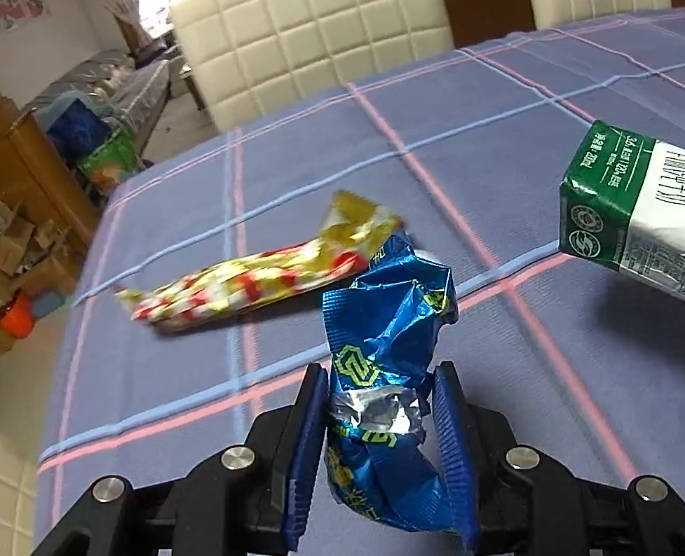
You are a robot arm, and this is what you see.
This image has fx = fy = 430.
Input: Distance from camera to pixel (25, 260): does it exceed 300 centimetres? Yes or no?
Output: No
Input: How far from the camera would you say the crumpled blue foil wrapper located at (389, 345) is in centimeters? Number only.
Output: 11.0
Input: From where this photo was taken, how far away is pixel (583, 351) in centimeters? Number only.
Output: 18.0
